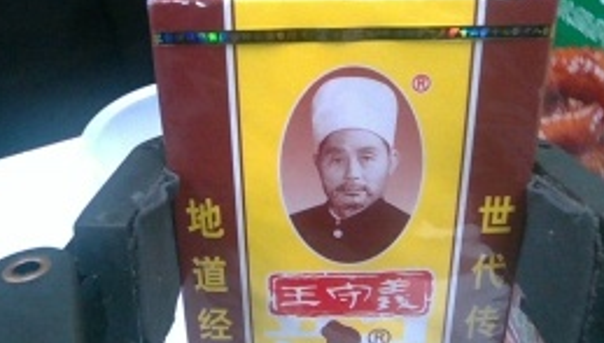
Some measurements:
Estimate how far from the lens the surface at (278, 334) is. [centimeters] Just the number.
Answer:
9.2
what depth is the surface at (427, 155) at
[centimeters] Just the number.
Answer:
8.1
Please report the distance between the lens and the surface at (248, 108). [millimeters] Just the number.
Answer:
78
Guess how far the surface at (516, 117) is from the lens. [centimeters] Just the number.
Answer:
7.9
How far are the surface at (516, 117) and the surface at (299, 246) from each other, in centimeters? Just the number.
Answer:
4.1
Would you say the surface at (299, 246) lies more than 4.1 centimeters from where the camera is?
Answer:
Yes.
